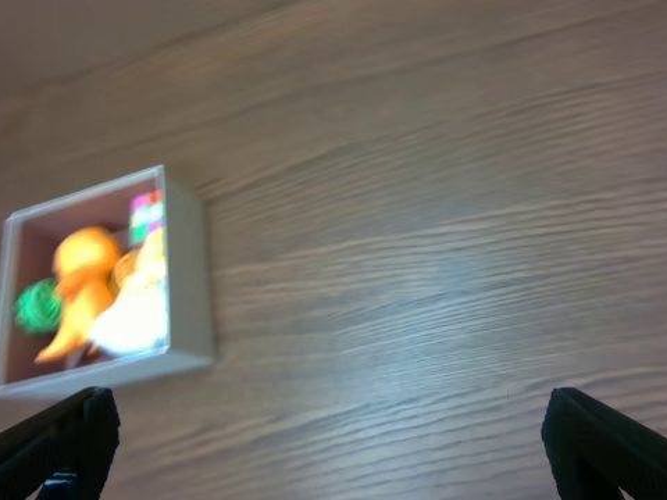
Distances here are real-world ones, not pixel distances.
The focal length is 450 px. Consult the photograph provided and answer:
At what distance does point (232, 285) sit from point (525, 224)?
0.308 meters

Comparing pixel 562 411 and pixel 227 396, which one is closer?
pixel 562 411

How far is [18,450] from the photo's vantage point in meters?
0.066

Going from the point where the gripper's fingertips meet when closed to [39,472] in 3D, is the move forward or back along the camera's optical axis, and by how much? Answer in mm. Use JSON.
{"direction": "back", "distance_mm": 24}

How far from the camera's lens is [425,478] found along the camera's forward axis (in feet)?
1.267

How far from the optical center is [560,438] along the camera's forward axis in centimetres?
9.0

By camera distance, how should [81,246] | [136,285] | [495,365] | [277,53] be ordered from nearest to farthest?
1. [495,365]
2. [136,285]
3. [81,246]
4. [277,53]

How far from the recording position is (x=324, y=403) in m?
0.428

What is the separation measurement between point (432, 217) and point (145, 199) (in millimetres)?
310

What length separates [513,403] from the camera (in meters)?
0.390

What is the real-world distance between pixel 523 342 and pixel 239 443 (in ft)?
0.925

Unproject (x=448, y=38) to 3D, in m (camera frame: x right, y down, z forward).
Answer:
(0.136, -0.252, 0.536)

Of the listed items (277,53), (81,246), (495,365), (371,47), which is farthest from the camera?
(277,53)

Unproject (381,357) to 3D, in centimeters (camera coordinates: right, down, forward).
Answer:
(4.5, 10.2, 43.0)

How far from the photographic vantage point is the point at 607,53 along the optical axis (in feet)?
1.572

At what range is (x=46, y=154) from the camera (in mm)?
641

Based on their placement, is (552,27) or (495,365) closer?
(495,365)

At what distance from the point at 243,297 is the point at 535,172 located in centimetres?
32.7

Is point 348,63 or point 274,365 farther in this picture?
point 348,63

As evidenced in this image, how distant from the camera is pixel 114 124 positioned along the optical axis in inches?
24.70

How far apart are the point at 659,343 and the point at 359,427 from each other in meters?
0.264

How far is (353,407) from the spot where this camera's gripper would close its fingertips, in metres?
0.345

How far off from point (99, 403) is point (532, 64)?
54.0 centimetres

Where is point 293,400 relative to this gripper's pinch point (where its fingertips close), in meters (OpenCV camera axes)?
(-0.036, 0.111, 0.341)

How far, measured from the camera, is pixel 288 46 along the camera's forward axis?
59.5 centimetres

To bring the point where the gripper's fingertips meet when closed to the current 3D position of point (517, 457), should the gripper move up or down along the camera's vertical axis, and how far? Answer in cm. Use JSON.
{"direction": "down", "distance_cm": 13.8}

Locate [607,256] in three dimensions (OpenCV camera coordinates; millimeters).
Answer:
(249, 6, 411)
